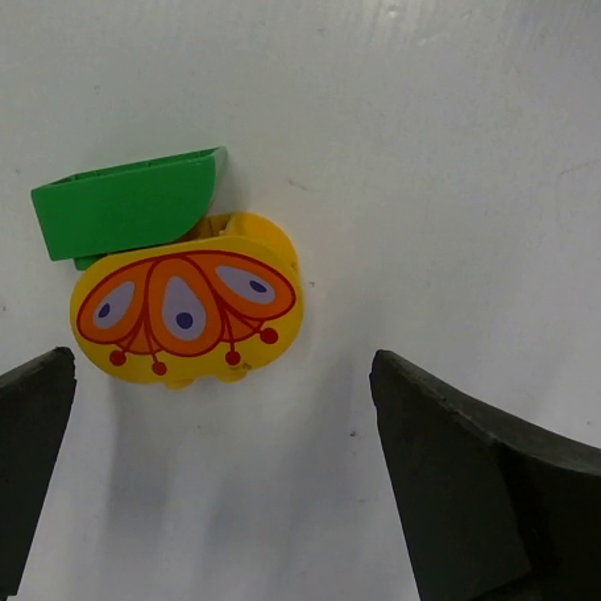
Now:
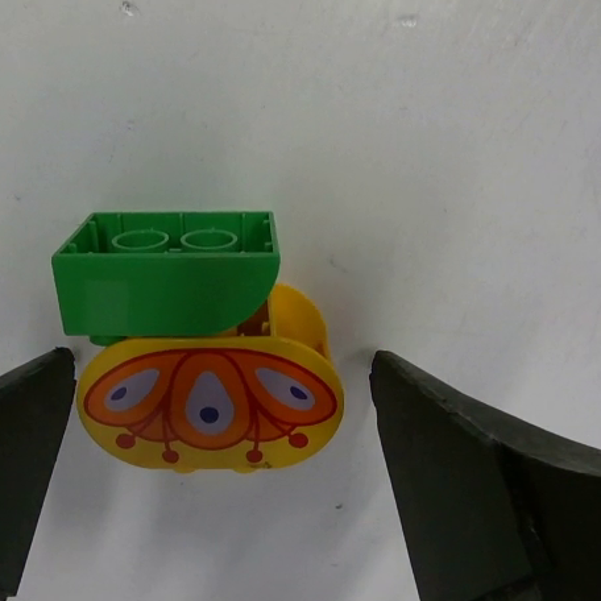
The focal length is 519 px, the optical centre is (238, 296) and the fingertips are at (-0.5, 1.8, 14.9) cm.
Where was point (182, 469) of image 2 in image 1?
[172, 382]
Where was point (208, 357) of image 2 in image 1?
[172, 262]
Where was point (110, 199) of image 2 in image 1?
[90, 159]
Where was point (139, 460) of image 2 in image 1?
[133, 377]
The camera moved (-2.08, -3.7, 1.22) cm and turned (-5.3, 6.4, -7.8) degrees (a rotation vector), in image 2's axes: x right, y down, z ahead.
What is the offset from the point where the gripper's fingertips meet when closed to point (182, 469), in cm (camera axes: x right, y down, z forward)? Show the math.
In image 1: (172, 382)
Lens distortion: small
With the camera's turn undone = (172, 382) rotated by (5.3, -6.4, 7.8) degrees = (105, 321)
Parallax in y = 321 - 469 = -148 px
Pixels from centre = 321 - 296 = 25 px
Depth = (focal length * move down - pixels from centre * move ahead) / parallax = (519 * (-3.7) - 25 * 1.22) / (-148) = (-1920.3 - 30.5) / (-148) = -1950.8 / (-148) = 13.2 cm
Right of the camera = (x - centre x) * depth / focal length = (182 - 238) * 13.2 / 519 = -1.4 cm
Down from the camera = (y - centre y) * depth / focal length = (469 - 296) * 13.2 / 519 = 4.4 cm
Offset = (right, down, depth) - fingertips = (-1.4, 4.4, 13.2) - (-0.5, 1.8, 14.9) = (-0.9, 2.6, -1.7) cm
Is that point where the fingertips would close? maybe
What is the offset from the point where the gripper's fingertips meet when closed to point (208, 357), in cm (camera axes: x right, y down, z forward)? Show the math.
In image 1: (172, 262)
Lens distortion: small
With the camera's turn undone = (172, 262) rotated by (5.3, -6.4, 7.8) degrees = (120, 199)
Parallax in y = 199 - 357 = -158 px
Pixels from centre = 199 - 296 = -97 px
Depth = (focal length * move down - pixels from centre * move ahead) / parallax = (519 * (-3.7) - (-97) * 1.22) / (-158) = (-1920.3 - (-118.34)) / (-158) = -1801.96 / (-158) = 11.4 cm
Right of the camera = (x - centre x) * depth / focal length = (208 - 238) * 11.4 / 519 = -0.7 cm
Down from the camera = (y - centre y) * depth / focal length = (357 - 296) * 11.4 / 519 = 1.3 cm
Offset = (right, down, depth) - fingertips = (-0.7, 1.3, 11.4) - (-0.5, 1.8, 14.9) = (-0.2, -0.5, -3.5) cm
Is that point where the fingertips would close? no
